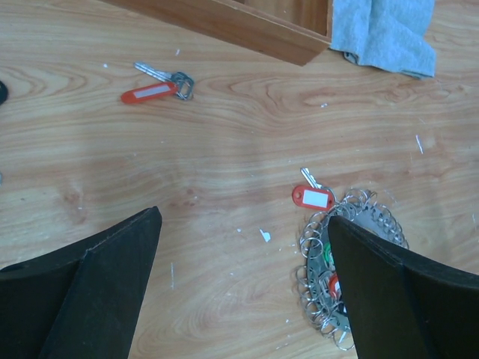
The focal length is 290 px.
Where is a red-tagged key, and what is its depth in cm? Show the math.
Location: (165, 89)
Endpoints: (121, 100), (176, 86)
Apparent size = √((176 - 121)² + (100 - 86)²) = 57 px
True size ≈ 4.8 cm
Distance = focal length × true size / apparent size = 290 × 4.8 / 57 = 24.4 cm
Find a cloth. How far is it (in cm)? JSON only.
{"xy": [378, 33], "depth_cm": 34.0}
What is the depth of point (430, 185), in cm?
38.3
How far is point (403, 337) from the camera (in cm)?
7.8
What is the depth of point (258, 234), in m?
0.28
